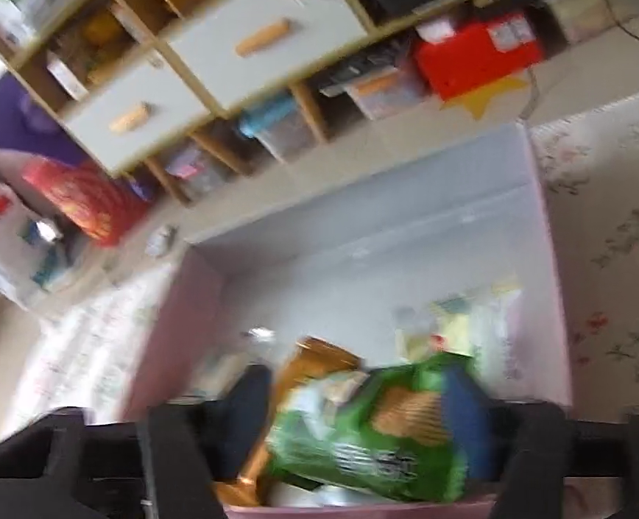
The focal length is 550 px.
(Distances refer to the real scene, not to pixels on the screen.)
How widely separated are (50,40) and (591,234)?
51.07 inches

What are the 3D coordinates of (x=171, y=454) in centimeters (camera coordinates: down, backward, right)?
(2.9, -7.7, -2.3)

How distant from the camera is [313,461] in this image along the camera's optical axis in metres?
0.195

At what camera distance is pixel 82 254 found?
165.7 cm

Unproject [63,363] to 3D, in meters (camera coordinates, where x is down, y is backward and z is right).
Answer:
(0.103, -0.498, -0.255)

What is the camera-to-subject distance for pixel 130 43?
3.855 feet

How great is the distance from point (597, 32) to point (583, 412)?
91.6 cm

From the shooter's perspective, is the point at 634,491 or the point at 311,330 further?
the point at 311,330

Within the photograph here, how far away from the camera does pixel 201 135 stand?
122.4cm

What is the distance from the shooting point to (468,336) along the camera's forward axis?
237 millimetres

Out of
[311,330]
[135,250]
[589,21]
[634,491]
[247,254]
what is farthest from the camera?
[135,250]

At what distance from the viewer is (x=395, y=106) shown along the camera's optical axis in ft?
3.552

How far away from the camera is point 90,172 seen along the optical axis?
1.425 m

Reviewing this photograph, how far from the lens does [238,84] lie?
1.074 metres

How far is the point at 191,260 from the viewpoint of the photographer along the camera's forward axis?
1.264 feet

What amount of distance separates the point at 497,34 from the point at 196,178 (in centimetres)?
79.8

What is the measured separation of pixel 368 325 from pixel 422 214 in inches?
3.03

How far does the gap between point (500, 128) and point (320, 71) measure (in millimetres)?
851

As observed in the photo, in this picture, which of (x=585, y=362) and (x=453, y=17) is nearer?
(x=585, y=362)

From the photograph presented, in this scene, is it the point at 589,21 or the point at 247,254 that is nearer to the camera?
the point at 247,254

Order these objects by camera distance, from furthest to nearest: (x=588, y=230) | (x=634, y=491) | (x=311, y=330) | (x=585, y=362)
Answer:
(x=311, y=330) > (x=588, y=230) > (x=585, y=362) > (x=634, y=491)

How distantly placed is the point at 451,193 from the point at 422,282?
5.6 centimetres

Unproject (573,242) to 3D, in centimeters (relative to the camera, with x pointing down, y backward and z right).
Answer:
(-0.8, -25.6, 12.8)
